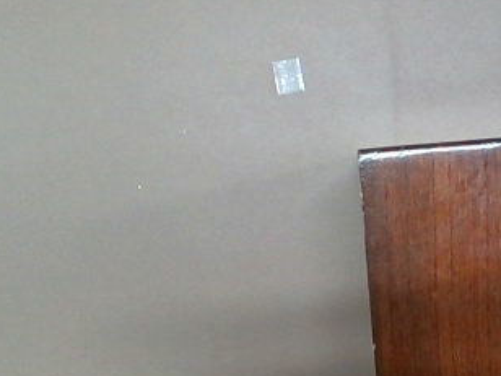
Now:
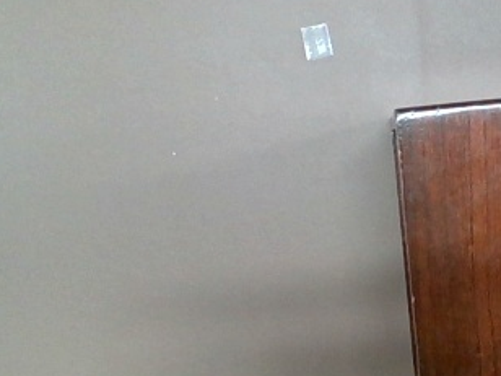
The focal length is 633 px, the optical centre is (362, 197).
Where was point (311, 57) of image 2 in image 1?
[282, 92]
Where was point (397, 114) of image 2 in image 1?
[360, 155]
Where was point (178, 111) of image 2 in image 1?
[144, 144]
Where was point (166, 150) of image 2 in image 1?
[131, 183]
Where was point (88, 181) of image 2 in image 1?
[49, 213]
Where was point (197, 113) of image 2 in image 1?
[164, 146]
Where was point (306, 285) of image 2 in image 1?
[272, 325]
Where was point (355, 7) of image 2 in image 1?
[327, 42]
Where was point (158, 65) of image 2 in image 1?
[125, 97]
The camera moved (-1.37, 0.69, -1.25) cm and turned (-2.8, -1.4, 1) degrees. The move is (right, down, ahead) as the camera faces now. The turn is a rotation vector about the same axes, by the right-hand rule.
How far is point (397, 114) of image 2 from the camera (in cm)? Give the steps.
In image 1: (360, 155)
Lens distortion: small
With the camera's turn undone = (360, 155) rotated by (2.8, 1.4, -1) degrees = (374, 124)
Disparity in x = 374 - 397 = -23 px
Pixels from centre = 374 - 362 = 12 px
Depth = (focal length · move right - pixels from centre · move ahead) / disparity = (633 · (-1.37) - 12 · (-1.25)) / (-23) = (-867.21 - (-15)) / (-23) = -852.21 / (-23) = 37.1 cm
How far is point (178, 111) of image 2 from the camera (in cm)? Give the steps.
In image 1: (144, 144)
Lens distortion: small
With the camera's turn undone = (144, 144) rotated by (2.8, 1.4, -1) degrees = (159, 117)
Disparity in x = 159 - 178 = -19 px
Pixels from centre = 159 - 362 = -203 px
Depth = (focal length · move right - pixels from centre · move ahead) / disparity = (633 · (-1.37) - (-203) · (-1.25)) / (-19) = (-867.21 - 253.75) / (-19) = -1120.96 / (-19) = 59.0 cm
